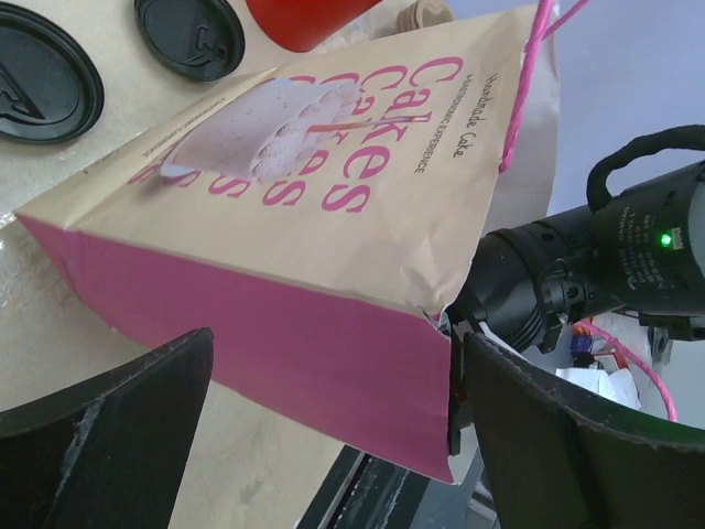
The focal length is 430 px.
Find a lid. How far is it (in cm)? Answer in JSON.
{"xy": [52, 98], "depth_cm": 29.8}
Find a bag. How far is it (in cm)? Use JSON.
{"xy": [300, 217], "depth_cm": 16.8}
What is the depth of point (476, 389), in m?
0.130
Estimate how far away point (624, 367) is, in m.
0.911
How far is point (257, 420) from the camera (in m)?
0.395
